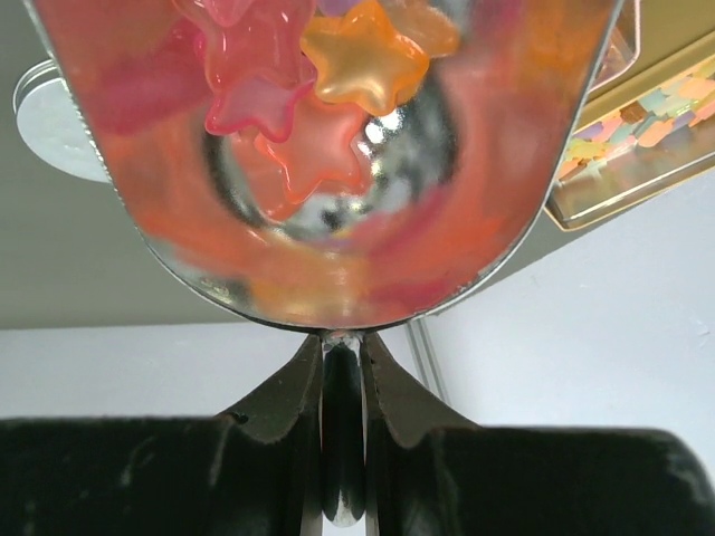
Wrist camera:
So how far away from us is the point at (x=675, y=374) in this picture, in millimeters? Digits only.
530
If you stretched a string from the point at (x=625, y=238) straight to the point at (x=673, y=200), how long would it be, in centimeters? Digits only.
7.1
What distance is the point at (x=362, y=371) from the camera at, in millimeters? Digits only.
104
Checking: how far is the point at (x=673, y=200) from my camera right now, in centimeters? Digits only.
54.3
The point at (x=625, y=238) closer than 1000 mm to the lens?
Yes.
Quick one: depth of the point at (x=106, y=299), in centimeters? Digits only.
45.3
